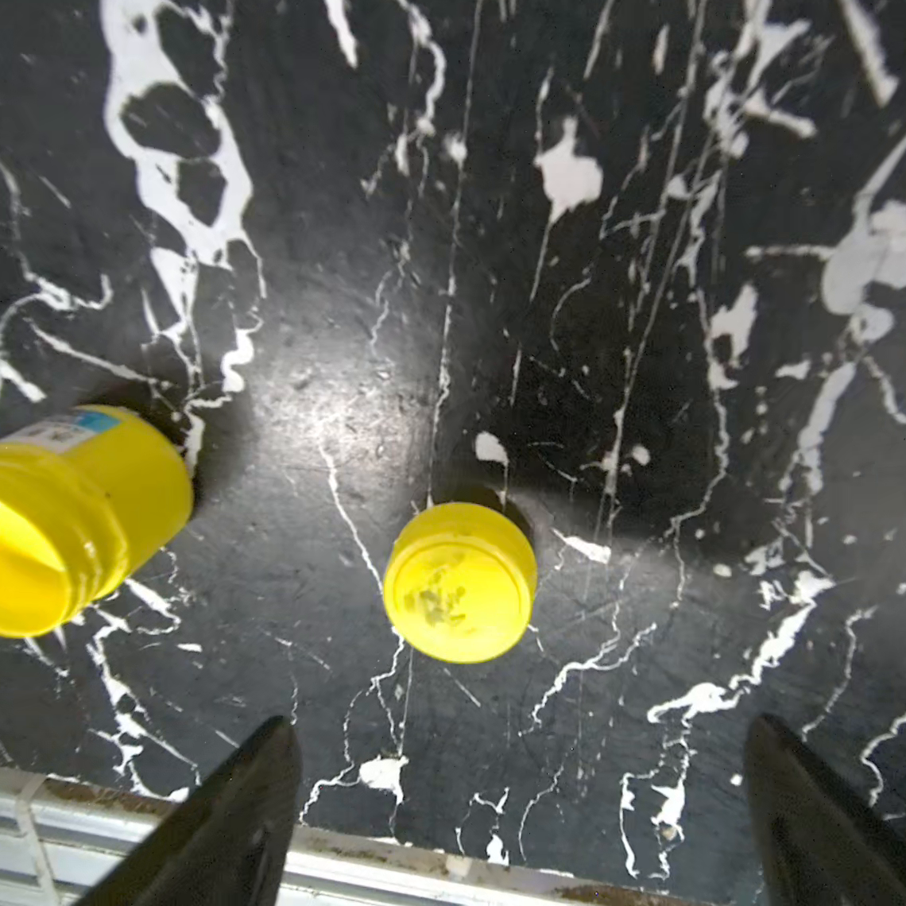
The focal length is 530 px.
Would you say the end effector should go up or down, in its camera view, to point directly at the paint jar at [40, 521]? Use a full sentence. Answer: The gripper, to aim squarely at the paint jar at [40, 521], must move in the image up.
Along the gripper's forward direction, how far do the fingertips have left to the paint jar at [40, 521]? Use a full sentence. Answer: Depth-wise, along the approach, the paint jar at [40, 521] lies in front of the fingers by 1.2 centimetres.
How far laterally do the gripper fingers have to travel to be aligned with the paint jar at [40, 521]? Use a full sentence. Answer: The arm's lateral step to align the jaws with the paint jar at [40, 521] is 8.4 centimetres to the left.
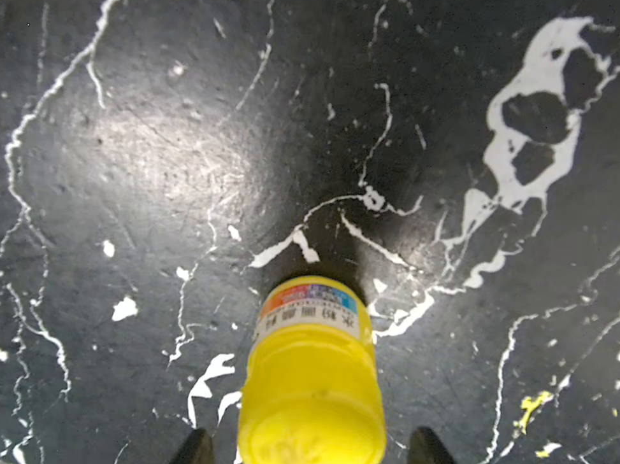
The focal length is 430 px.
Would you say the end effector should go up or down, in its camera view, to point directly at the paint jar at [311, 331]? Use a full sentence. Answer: The gripper, to aim squarely at the paint jar at [311, 331], must move in the image up.
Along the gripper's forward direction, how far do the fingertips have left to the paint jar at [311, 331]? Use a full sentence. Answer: Depth-wise, along the approach, the paint jar at [311, 331] lies in front of the fingers by 1.6 centimetres.
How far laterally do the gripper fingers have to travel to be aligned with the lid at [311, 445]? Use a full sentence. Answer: The arm's lateral step to align the jaws with the lid at [311, 445] is 0.1 centimetres to the left.
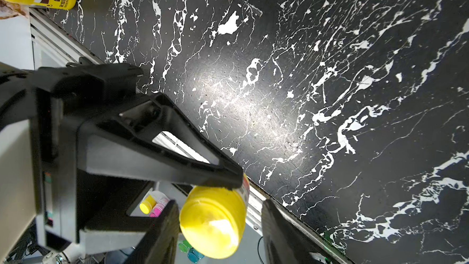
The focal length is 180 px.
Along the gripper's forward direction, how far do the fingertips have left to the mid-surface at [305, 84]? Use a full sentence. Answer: Depth-wise, along the approach, the mid-surface at [305, 84] lies in front of the fingers by 20.2 centimetres.
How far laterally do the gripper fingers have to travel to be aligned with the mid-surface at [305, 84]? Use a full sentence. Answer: The arm's lateral step to align the jaws with the mid-surface at [305, 84] is 12.8 centimetres to the right.
